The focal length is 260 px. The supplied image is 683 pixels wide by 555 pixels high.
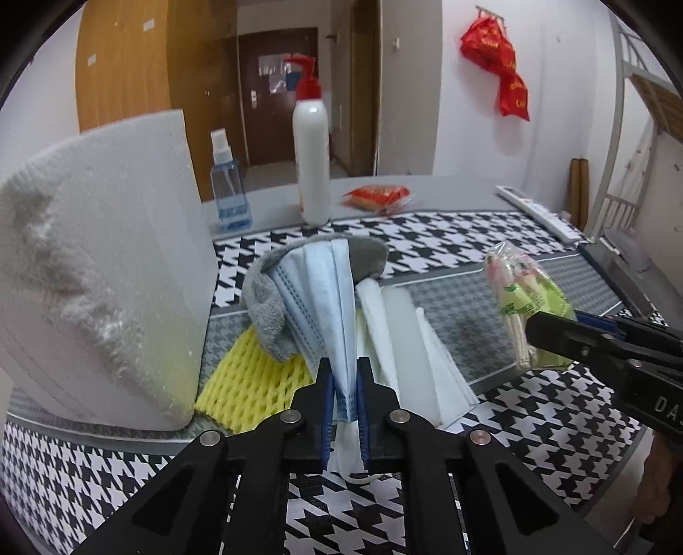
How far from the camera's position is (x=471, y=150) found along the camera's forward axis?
3.774 feet

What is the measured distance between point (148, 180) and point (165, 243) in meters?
0.040

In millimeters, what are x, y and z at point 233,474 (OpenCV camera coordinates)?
(-33, 53, 60)

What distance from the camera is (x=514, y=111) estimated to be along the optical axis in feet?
3.009

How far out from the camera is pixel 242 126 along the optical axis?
9.138 ft

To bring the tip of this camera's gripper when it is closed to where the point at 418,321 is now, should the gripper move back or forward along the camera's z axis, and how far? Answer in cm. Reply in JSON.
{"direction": "forward", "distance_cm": 4.9}

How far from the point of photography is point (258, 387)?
140 mm

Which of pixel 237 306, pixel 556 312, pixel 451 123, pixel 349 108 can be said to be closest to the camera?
pixel 556 312

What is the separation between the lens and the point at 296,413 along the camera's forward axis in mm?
80

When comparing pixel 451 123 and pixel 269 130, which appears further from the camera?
pixel 269 130

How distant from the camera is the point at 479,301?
0.207 metres

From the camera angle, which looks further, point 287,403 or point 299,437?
point 287,403

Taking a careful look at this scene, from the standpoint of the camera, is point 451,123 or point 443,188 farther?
point 451,123

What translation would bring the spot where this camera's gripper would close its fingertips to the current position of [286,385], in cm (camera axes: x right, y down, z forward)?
(-3.2, 1.5, 1.0)

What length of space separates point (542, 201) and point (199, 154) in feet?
7.825

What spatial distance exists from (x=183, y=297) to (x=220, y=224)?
0.590ft

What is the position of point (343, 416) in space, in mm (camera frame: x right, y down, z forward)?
(0, 53, 108)

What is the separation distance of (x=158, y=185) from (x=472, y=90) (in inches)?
57.91

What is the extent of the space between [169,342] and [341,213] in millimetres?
261

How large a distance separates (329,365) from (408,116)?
5.454 feet

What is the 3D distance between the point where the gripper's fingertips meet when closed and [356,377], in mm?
24

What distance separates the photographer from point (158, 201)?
119mm

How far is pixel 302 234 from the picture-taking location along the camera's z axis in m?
0.289

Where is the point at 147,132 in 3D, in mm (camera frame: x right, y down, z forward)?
(-111, -93, 95)

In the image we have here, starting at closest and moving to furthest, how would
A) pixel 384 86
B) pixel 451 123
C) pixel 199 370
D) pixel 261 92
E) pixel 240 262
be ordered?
pixel 199 370
pixel 240 262
pixel 451 123
pixel 384 86
pixel 261 92

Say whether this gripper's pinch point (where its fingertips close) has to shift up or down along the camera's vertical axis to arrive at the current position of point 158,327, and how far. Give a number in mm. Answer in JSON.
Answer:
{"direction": "up", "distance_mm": 19}

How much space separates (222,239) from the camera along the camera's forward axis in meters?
0.289
